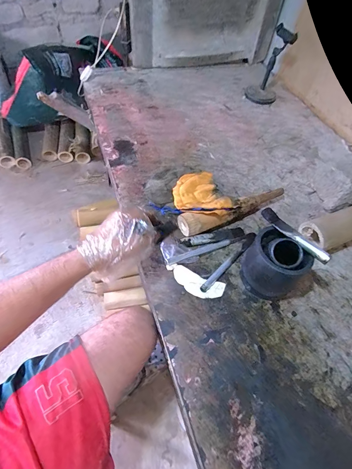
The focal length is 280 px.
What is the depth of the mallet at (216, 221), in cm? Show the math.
Edge pixels: (177, 222), (283, 194)
True span parallel to the image plane ≈ 24.9 cm
Span in pixels = √((283 - 177)² + (222 - 194)²) = 110 px
Depth = focal length · true span / span in pixels = 280 · 24.9 / 110 = 63.4 cm
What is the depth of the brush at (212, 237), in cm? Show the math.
Edge pixels: (181, 243), (243, 230)
True span parallel to the image plane ≈ 13.8 cm
Span in pixels = √((243 - 181)² + (243 - 230)²) = 63 px
Depth = focal length · true span / span in pixels = 280 · 13.8 / 63 = 61.3 cm
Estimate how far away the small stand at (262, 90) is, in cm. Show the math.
Edge pixels: (291, 32), (256, 103)
True span parallel to the image plane ≈ 27.2 cm
Span in pixels = √((291 - 256)² + (103 - 32)²) = 79 px
Depth = focal length · true span / span in pixels = 280 · 27.2 / 79 = 96.4 cm
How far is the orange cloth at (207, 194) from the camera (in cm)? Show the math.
Edge pixels: (173, 197), (235, 202)
True span parallel to the image plane ≈ 14.2 cm
Span in pixels = √((235 - 173)² + (202 - 197)²) = 62 px
Depth = focal length · true span / span in pixels = 280 · 14.2 / 62 = 64.1 cm
